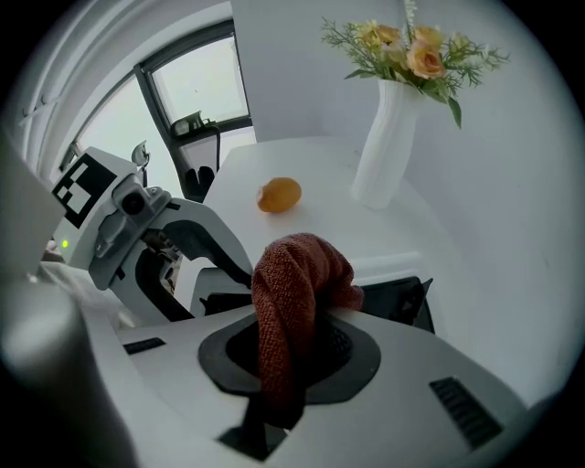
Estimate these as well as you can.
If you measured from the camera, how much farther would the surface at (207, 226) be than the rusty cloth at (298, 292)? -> 3.6 centimetres.
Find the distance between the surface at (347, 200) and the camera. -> Approximately 29.4 centimetres.
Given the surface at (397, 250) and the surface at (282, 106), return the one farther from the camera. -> The surface at (282, 106) sits farther back.
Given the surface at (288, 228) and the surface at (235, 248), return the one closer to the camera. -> The surface at (235, 248) is closest.
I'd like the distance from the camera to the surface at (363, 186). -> That's 25.7 centimetres.
